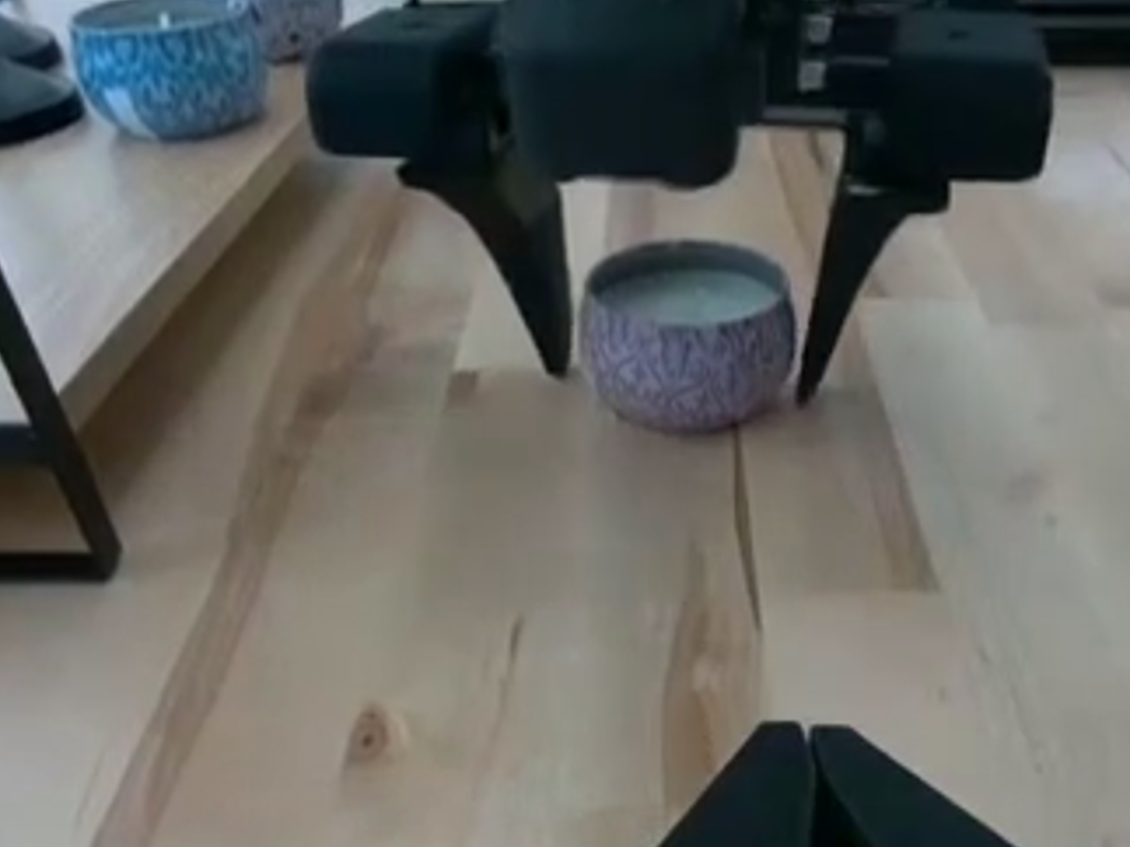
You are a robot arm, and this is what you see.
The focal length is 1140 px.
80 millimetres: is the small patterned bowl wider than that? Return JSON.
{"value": false}

